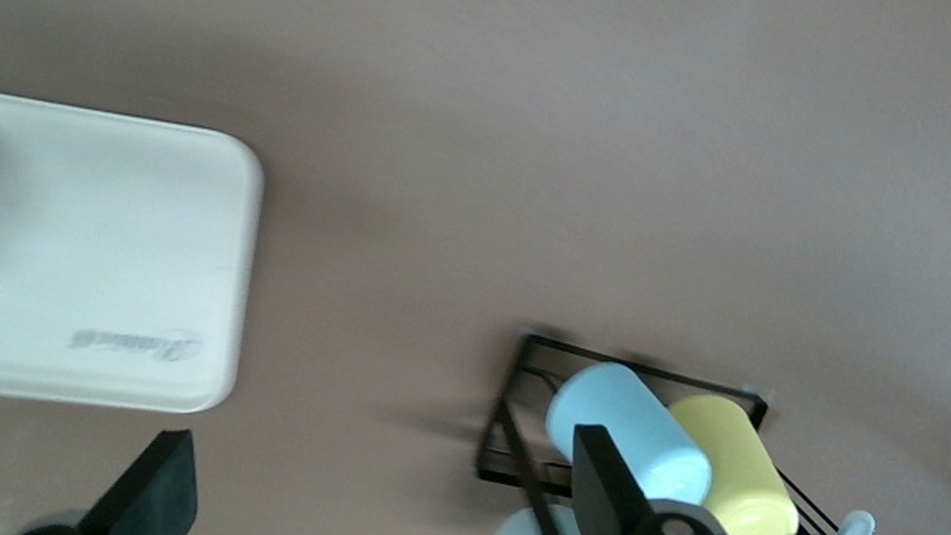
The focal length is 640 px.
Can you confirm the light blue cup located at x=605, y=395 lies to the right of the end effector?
yes

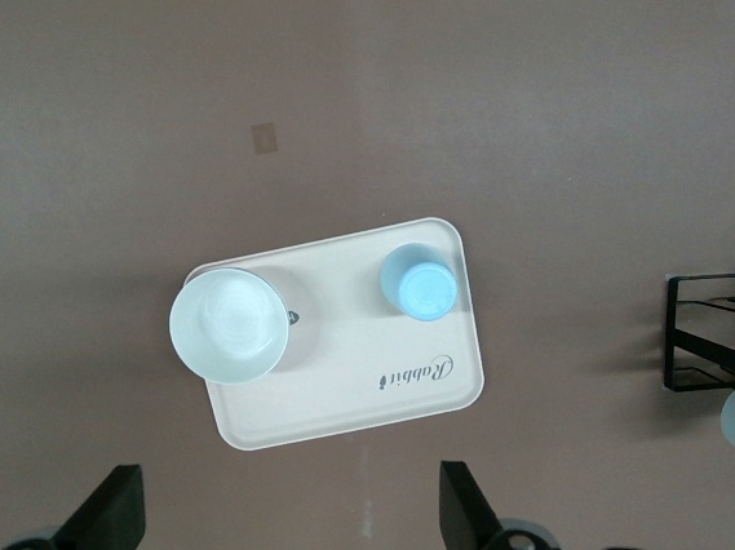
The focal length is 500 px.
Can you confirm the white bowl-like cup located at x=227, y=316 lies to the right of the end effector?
no

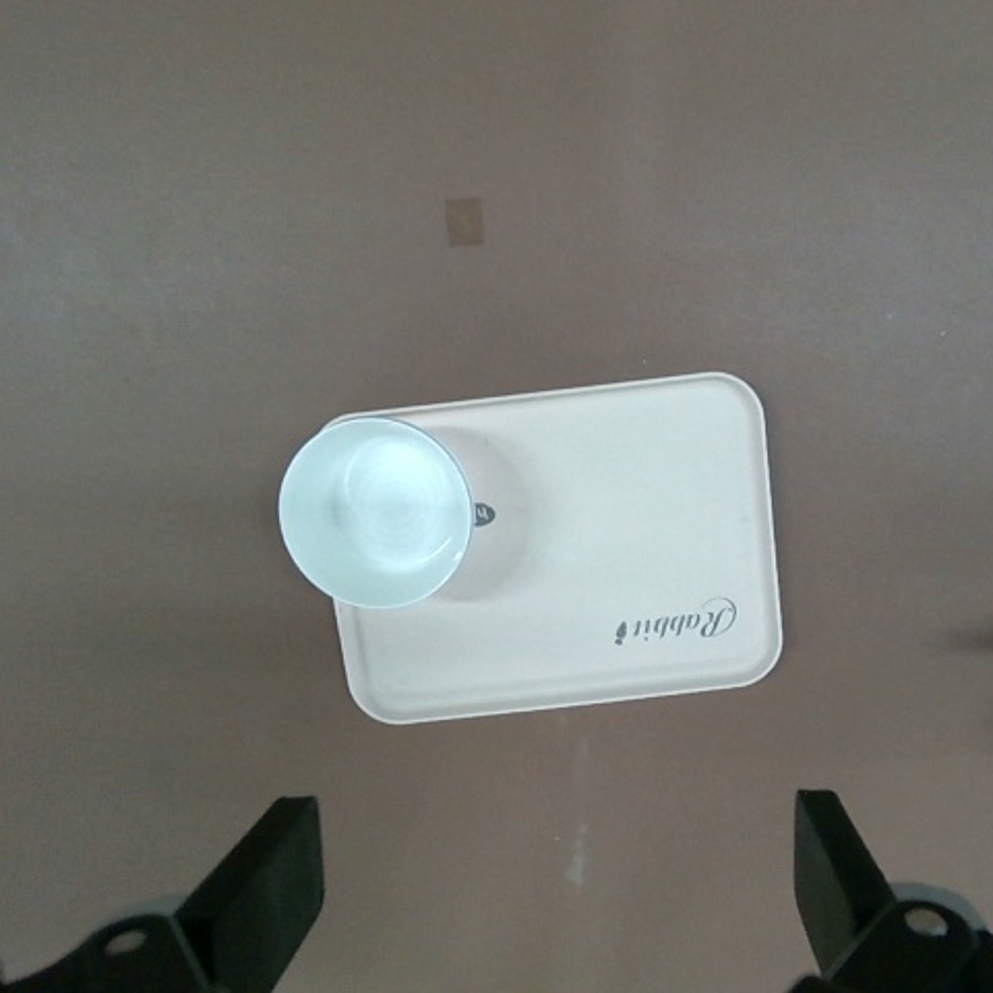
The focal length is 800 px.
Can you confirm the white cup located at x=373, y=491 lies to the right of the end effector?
no

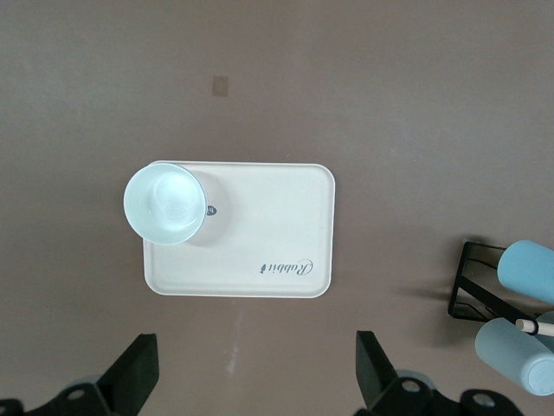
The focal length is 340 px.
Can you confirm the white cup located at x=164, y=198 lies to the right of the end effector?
no

